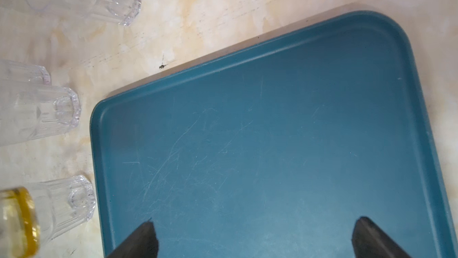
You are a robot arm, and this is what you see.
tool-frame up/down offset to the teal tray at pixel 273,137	3.3 cm down.
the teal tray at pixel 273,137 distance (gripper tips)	12.1 cm.
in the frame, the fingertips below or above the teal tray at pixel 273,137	Below.
